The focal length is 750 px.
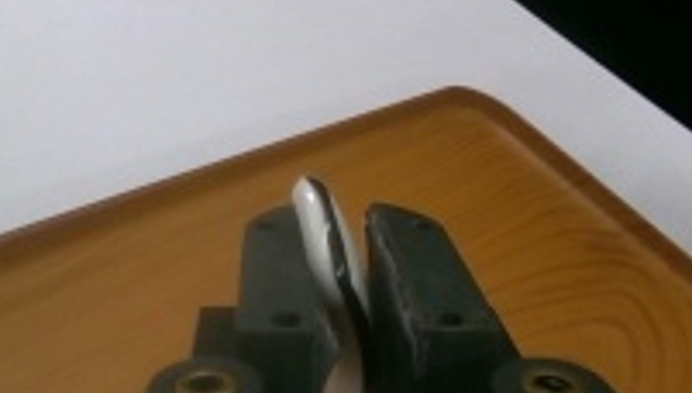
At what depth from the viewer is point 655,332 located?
34.7 cm

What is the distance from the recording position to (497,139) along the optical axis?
415mm

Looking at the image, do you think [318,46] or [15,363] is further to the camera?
[318,46]

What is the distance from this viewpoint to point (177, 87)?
316 mm

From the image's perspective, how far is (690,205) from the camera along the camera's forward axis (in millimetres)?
479

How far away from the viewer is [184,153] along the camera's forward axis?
0.287m

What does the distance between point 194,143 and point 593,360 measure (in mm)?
182

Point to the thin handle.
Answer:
[321, 229]

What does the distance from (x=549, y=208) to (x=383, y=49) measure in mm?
131

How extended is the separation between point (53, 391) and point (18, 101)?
0.123 meters

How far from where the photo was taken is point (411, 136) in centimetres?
37.3

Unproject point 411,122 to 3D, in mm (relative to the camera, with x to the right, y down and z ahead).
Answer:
(31, -37, 382)

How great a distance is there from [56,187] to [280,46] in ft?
0.560

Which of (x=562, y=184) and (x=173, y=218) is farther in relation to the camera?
(x=562, y=184)

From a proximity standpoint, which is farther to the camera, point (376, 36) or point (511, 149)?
point (376, 36)

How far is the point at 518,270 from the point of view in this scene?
1.089ft

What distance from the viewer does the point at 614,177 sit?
1.495 feet

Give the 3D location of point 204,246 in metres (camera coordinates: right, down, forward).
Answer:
(-0.049, 0.017, 0.252)
